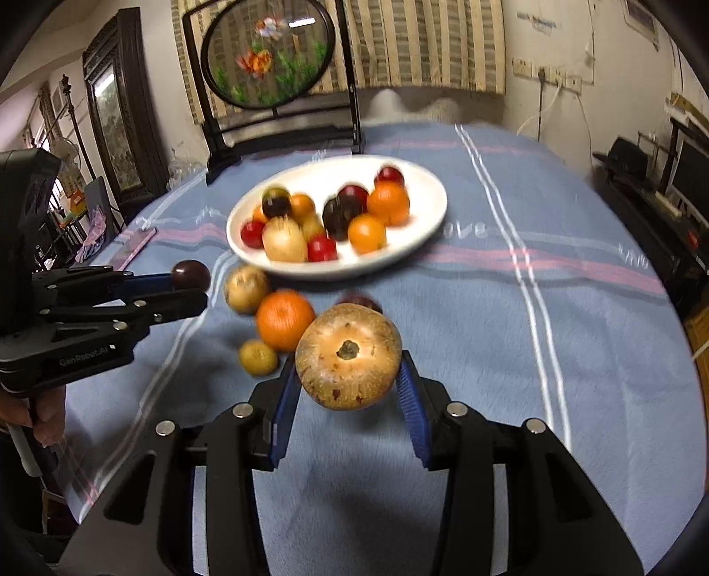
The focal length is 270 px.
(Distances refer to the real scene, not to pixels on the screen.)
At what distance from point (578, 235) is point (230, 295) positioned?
37.6 centimetres

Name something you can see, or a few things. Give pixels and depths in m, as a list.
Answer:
- speckled tan fruit [349, 356]: 0.102 m
- blue cloth [465, 355]: 0.174 m

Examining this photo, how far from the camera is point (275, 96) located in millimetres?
447

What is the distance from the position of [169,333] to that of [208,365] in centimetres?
7.0

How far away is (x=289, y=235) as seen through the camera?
22.4 cm

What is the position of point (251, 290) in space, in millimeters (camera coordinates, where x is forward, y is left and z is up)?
(219, 84, -1)

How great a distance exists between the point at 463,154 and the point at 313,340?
0.451 meters

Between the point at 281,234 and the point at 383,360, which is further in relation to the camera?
the point at 281,234

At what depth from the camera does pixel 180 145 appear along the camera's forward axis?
1232mm

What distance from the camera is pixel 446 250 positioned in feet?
0.824

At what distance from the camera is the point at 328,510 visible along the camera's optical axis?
0.380 feet

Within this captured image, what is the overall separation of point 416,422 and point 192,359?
20.3cm

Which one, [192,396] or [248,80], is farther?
[248,80]

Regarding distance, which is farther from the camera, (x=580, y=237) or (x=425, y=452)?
(x=580, y=237)

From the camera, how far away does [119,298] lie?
13.2 cm

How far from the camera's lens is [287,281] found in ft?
0.829

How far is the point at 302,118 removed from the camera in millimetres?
1040

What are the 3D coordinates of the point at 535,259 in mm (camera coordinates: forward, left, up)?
(219, -179, 29)
